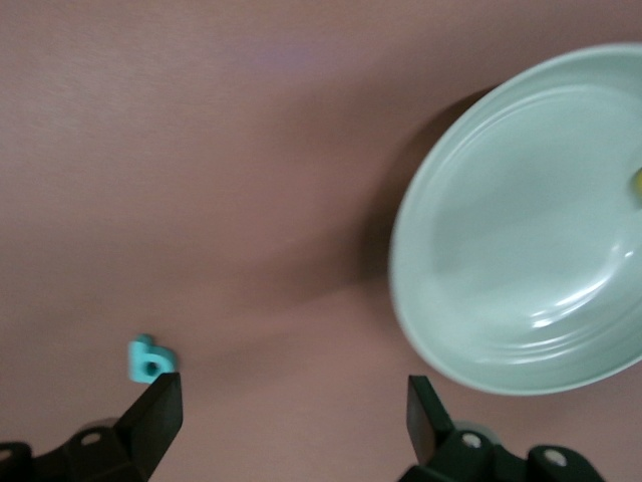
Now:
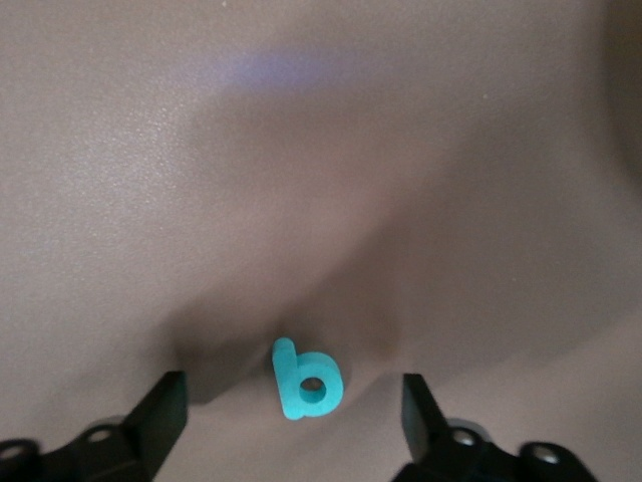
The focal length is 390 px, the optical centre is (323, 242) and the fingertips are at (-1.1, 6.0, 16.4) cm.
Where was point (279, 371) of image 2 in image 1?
[134, 353]
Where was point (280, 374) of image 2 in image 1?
[134, 356]
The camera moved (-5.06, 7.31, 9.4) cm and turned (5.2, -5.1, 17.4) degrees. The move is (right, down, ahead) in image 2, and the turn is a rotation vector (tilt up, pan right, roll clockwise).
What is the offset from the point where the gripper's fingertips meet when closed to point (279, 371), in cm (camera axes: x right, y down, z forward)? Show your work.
Same point in image 1: (134, 353)
Lens distortion: small
Without the rotation = (134, 353) rotated by (-5.2, 5.1, -17.4) degrees = (215, 434)
Disparity in x = 215 - 279 = -64 px
Pixels from centre = 215 - 323 = -108 px
Depth = (focal length · move right - pixels from centre · move ahead) / disparity = (390 · (-5.06) - (-108) · 9.4) / (-64) = (-1973.4 - (-1015.2)) / (-64) = -958.2 / (-64) = 15.0 cm
Right of the camera = (x - centre x) · depth / focal length = (279 - 323) · 15.0 / 390 = -1.7 cm
Down from the camera = (y - centre y) · depth / focal length = (371 - 242) · 15.0 / 390 = 5.0 cm
Offset = (right, down, depth) - fingertips = (-1.7, 5.0, 15.0) - (-1.1, 6.0, 16.4) = (-0.6, -1.0, -1.4) cm
Between the fingers? maybe
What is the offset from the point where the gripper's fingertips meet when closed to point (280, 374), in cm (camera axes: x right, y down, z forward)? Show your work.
Same point in image 1: (134, 356)
Lens distortion: small
Without the rotation = (134, 356) rotated by (-5.2, 5.1, -17.4) degrees = (216, 437)
Disparity in x = 216 - 280 = -64 px
Pixels from centre = 216 - 323 = -107 px
Depth = (focal length · move right - pixels from centre · move ahead) / disparity = (390 · (-5.06) - (-107) · 9.4) / (-64) = (-1973.4 - (-1005.8)) / (-64) = -967.6 / (-64) = 15.1 cm
Right of the camera = (x - centre x) · depth / focal length = (280 - 323) · 15.1 / 390 = -1.7 cm
Down from the camera = (y - centre y) · depth / focal length = (374 - 242) · 15.1 / 390 = 5.1 cm
Offset = (right, down, depth) - fingertips = (-1.7, 5.1, 15.1) - (-1.1, 6.0, 16.4) = (-0.6, -0.9, -1.3) cm
Between the fingers? maybe
